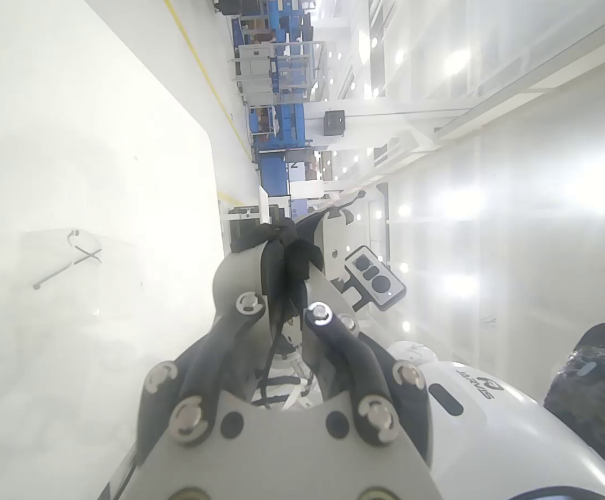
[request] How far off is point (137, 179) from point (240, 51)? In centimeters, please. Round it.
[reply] I'd say 525 cm.
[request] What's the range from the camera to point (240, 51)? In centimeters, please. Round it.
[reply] Estimated at 430 cm.
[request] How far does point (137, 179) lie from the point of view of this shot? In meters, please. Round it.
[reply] That's 0.39 m.
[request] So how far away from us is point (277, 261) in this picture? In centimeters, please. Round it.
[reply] The camera is 12 cm from point (277, 261).
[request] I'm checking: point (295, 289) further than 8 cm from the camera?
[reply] yes
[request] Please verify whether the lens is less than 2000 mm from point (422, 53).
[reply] no
